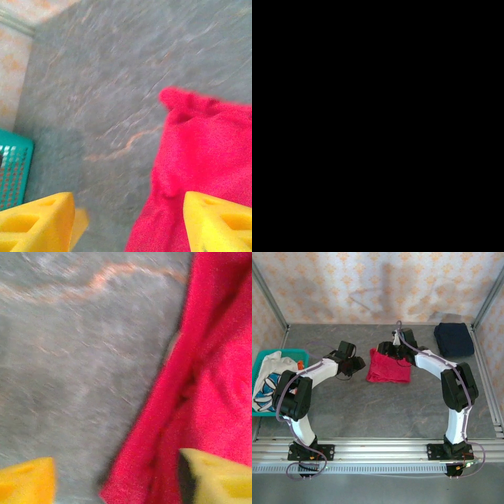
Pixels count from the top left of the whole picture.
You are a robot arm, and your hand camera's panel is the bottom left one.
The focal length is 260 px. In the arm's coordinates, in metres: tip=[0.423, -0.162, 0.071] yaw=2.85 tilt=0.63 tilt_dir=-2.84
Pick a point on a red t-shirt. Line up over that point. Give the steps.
Red t-shirt: at (251, 374)
Going straight down, the gripper lands at: (64, 421)
Error right in the picture: about 0.096 m
Error up in the picture: about 0.024 m
Picture right, in the arm's axes = (cos(yaw), sin(yaw)) = (cos(2.85), sin(2.85)) = (-0.958, 0.287)
Picture up, in the arm's axes = (-sin(yaw), cos(yaw)) = (-0.287, -0.958)
Move = error right * picture right + error up * picture up = 0.096 * (-0.958, 0.287) + 0.024 * (-0.287, -0.958) = (-0.099, 0.005) m
New position = tip + move = (0.423, -0.162) + (-0.099, 0.005) = (0.324, -0.157) m
Length of the move = sqrt((-0.099)^2 + 0.005^2) = 0.099 m
Lined up before moving (within 0.02 m)? 0.099 >= 0.02, so no
